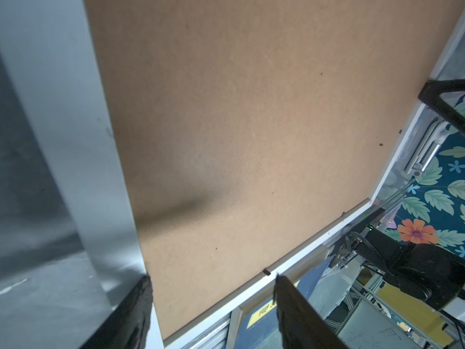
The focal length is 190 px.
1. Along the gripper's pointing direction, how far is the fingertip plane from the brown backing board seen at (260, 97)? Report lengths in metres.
0.036 metres.
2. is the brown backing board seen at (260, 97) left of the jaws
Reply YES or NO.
NO.
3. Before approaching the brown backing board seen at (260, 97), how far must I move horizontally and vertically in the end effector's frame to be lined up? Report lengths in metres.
0.022 metres right, 0.078 metres up.
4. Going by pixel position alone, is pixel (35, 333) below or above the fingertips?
Below.
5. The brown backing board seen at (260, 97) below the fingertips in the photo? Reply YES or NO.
NO.
